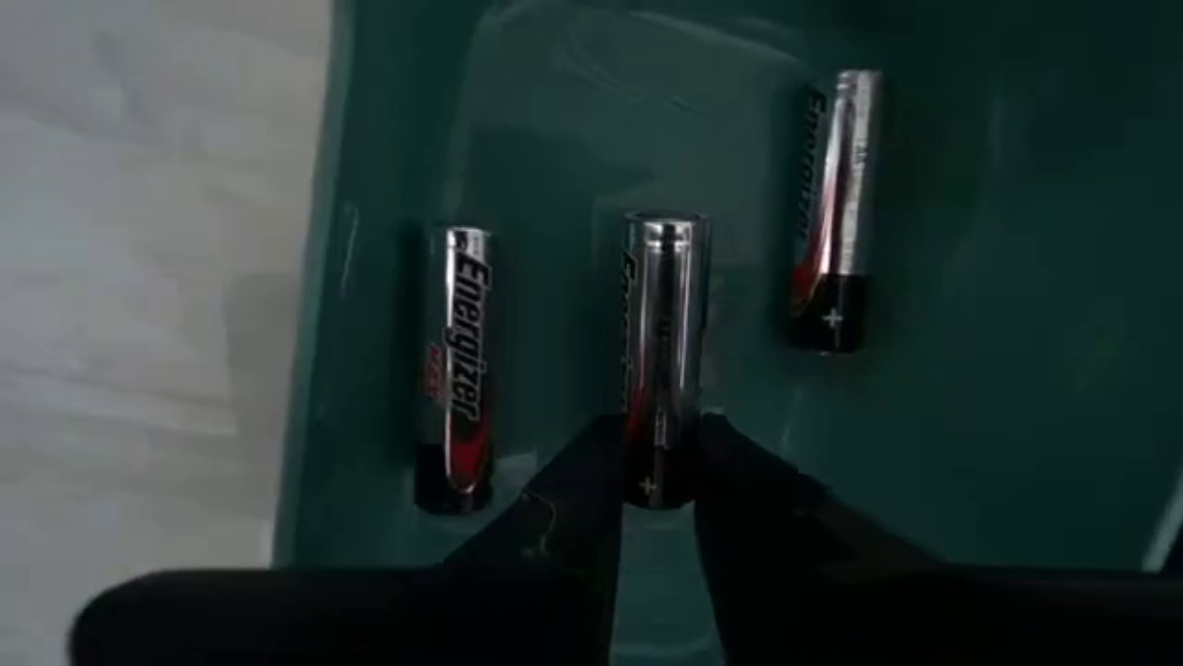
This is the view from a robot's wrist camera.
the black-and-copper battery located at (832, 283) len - 2 in
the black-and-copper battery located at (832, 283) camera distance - 4 in
